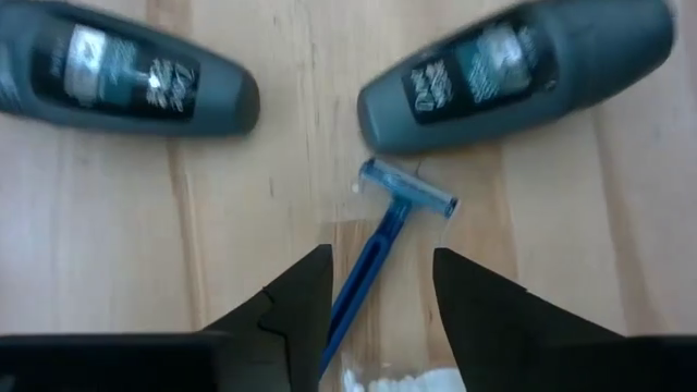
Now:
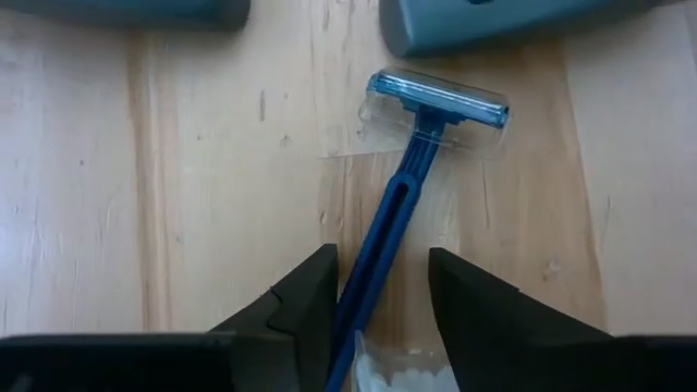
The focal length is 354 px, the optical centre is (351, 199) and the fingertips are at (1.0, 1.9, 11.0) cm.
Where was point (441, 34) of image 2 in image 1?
[400, 143]
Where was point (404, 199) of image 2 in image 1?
[378, 254]
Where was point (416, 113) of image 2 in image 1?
[391, 194]
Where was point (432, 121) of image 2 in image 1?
[399, 200]
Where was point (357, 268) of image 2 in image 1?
[339, 299]
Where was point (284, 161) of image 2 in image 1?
[289, 226]
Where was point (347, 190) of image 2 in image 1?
[337, 247]
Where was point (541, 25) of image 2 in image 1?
[475, 139]
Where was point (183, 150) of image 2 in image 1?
[214, 217]
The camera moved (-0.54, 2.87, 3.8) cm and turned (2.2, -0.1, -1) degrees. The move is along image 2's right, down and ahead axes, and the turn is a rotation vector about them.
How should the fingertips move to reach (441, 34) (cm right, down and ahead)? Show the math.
Same point in image 1: (400, 143)
Lens distortion: small
Corrected for the turn = (400, 143) rotated by (-2.2, 0.1, 1) degrees = (401, 158)
Disparity in y = 158 − 34 = 124 px
Pixels from centre = 158 − 199 = -41 px
Depth = (focal length × move down − pixels from centre × move ahead) ÷ disparity = (354 × 2.87 − (-41) × 3.8) ÷ 124 = (1015.98 − (-155.8)) ÷ 124 = 1171.78 ÷ 124 = 9.4 cm
Right of the camera = (x − centre x) × depth ÷ focal length = (441 − 351) × 9.4 ÷ 354 = 2.4 cm
Down from the camera = (y − centre y) × depth ÷ focal length = (34 − 199) × 9.4 ÷ 354 = -4.4 cm
Offset = (right, down, depth) − fingertips = (2.4, -4.4, 9.4) − (1.0, 1.9, 11.0) = (1.4, -6.3, -1.6) cm
Is that point where the fingertips would close? no
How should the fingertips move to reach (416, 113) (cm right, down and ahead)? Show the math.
Same point in image 1: (391, 194)
Lens distortion: small
Corrected for the turn = (391, 194) rotated by (-2.2, 0.1, 1) degrees = (392, 208)
Disparity in y = 208 − 113 = 95 px
Pixels from centre = 208 − 199 = 9 px
Depth = (focal length × move down − pixels from centre × move ahead) ÷ disparity = (354 × 2.87 − 9 × 3.8) ÷ 95 = (1015.98 − 34.2) ÷ 95 = 981.78 ÷ 95 = 10.3 cm
Right of the camera = (x − centre x) × depth ÷ focal length = (416 − 351) × 10.3 ÷ 354 = 1.9 cm
Down from the camera = (y − centre y) × depth ÷ focal length = (113 − 199) × 10.3 ÷ 354 = -2.5 cm
Offset = (right, down, depth) − fingertips = (1.9, -2.5, 10.3) − (1.0, 1.9, 11.0) = (0.9, -4.4, -0.7) cm
Is that point where the fingertips would close? no
